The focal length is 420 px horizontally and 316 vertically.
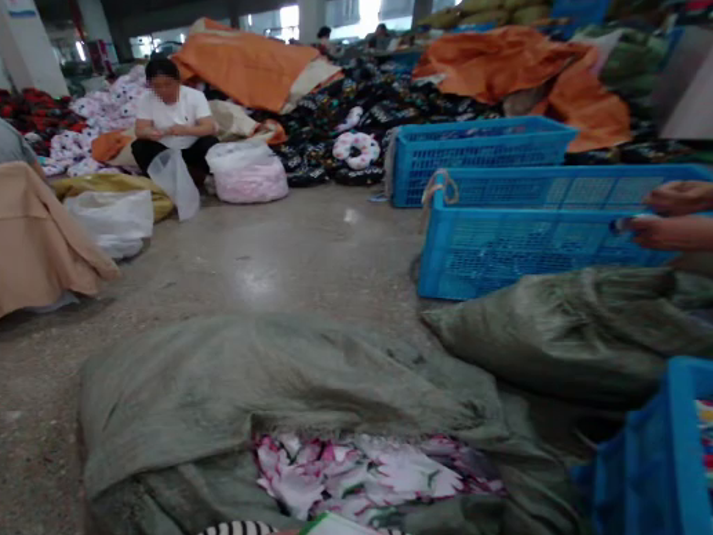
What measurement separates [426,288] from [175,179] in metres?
1.408

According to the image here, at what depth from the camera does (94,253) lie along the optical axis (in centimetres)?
119.0

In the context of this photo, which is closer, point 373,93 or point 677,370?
point 677,370

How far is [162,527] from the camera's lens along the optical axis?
540 mm

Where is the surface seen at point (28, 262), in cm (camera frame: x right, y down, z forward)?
(-96.9, -3.1, 106.1)

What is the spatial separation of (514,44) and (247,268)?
2.809 meters

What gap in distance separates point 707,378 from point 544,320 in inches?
13.13

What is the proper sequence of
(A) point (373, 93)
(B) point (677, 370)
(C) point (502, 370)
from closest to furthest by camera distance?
(B) point (677, 370), (C) point (502, 370), (A) point (373, 93)

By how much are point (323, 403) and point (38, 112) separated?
426.4cm

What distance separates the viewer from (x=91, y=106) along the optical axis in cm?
346.3

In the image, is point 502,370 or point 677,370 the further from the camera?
point 502,370

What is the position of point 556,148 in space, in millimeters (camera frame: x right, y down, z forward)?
(800, -663, 2230)

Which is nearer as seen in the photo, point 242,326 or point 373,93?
point 242,326

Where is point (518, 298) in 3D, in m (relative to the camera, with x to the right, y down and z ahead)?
(0.338, 0.098, 1.088)

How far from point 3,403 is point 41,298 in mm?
447

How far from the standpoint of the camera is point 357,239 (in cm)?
204.4

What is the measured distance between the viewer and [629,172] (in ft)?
5.620

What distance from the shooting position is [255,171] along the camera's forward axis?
7.739 ft

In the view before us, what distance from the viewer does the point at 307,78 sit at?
10.213 feet

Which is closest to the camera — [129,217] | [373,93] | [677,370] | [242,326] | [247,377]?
[677,370]

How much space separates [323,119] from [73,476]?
9.905ft

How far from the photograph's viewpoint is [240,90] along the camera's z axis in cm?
317.0

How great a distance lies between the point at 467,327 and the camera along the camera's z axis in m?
1.142
